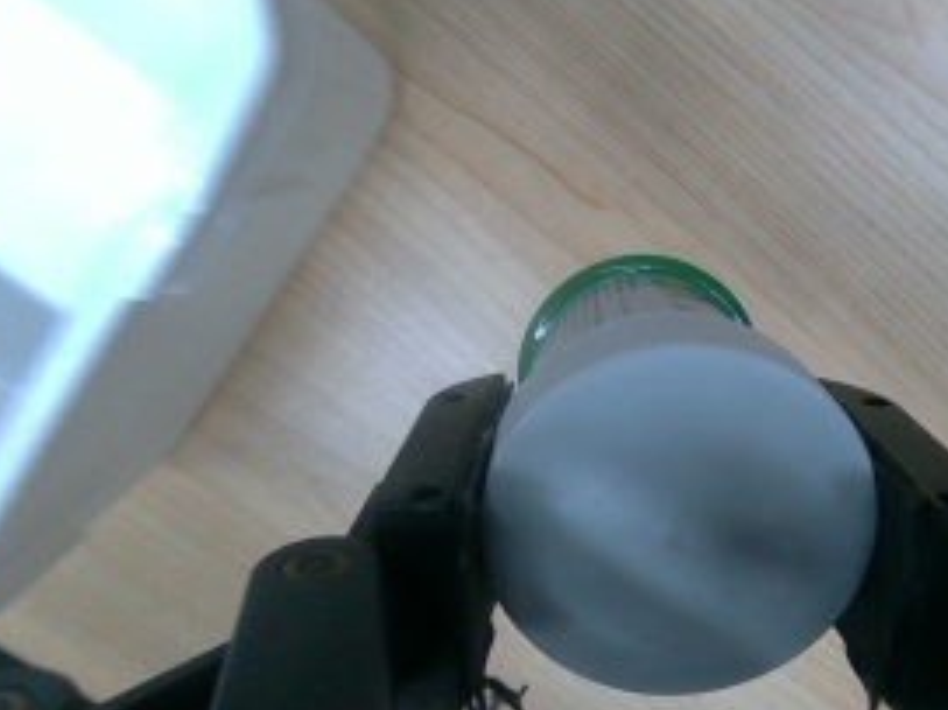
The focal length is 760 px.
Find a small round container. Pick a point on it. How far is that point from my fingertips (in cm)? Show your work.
Where the fingertips would meet: pixel (639, 449), depth ≈ 11.2 cm
Small round container: pixel (680, 501), depth ≈ 8.0 cm
Forward = object depth - fingertip depth = 8.0 - 11.2 = -3.2 cm
Right of the fingertips ≈ 0.2 cm
Down from the fingertips ≈ 0.4 cm
Straight-line distance = √(forward² + right² + down²) = √((-3.2)² + 0.2² + 0.4²) = 3.2 cm
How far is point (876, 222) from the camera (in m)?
0.230
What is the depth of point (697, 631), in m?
0.084
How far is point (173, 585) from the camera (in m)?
0.267
